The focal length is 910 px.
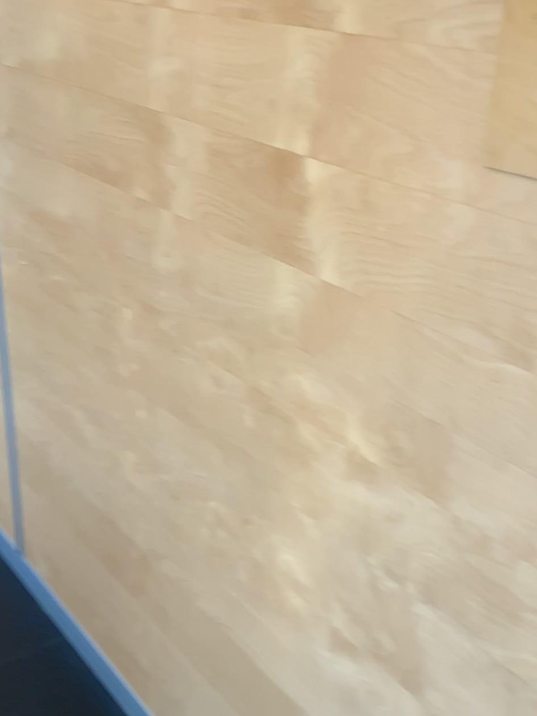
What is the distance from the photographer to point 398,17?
94 centimetres

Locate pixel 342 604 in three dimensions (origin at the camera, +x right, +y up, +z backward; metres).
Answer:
(0.10, -0.34, -1.26)

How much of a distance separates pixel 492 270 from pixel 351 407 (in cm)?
30

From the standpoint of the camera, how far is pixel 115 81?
1.50m

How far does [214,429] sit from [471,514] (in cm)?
56

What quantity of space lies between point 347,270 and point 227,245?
268mm

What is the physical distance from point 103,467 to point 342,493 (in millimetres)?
824

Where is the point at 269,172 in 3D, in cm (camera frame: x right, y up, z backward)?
(0, 24, -118)

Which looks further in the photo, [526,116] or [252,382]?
[252,382]

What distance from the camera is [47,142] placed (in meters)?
1.76

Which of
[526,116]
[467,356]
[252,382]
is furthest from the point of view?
[252,382]

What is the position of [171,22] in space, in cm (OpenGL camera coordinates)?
(-14, 48, -132)

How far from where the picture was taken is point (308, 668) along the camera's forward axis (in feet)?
4.52

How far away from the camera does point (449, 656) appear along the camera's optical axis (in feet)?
3.55

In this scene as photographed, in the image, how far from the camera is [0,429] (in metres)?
2.31

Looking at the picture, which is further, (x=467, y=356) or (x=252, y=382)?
(x=252, y=382)

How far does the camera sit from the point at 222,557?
153 centimetres

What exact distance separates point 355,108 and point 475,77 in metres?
0.18

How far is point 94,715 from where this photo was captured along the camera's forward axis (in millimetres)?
2005

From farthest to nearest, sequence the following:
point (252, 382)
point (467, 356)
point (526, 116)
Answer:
1. point (252, 382)
2. point (467, 356)
3. point (526, 116)

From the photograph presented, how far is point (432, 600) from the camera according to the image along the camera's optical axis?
109 cm

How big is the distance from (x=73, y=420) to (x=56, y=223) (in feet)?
1.40
